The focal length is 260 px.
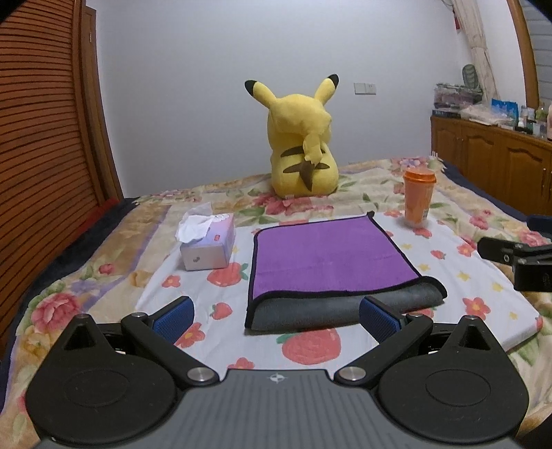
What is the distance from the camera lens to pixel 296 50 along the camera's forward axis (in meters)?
1.421

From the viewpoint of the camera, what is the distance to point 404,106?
1.624 meters

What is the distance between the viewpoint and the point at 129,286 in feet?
1.572

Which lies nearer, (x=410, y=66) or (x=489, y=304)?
(x=489, y=304)

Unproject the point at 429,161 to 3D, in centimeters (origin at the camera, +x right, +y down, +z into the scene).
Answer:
(71.8, -36.9, 103.7)

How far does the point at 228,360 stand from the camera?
297 millimetres

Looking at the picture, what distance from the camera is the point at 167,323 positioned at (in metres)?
0.107

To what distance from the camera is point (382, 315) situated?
0.360 feet

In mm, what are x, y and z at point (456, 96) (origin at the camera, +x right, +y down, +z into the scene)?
(1285, -1026, 1306)

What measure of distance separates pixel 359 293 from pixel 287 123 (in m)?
0.585

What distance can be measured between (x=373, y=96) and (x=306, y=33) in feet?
2.217

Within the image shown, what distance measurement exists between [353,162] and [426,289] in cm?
166.2

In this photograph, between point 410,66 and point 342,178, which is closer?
point 342,178

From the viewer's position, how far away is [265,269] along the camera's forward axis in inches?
18.53

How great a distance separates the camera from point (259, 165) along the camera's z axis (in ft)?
5.876

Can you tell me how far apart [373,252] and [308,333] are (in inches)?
9.19

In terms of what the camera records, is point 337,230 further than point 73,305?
Yes

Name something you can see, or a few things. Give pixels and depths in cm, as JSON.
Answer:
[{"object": "towel", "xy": [328, 256], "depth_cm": 48.9}]
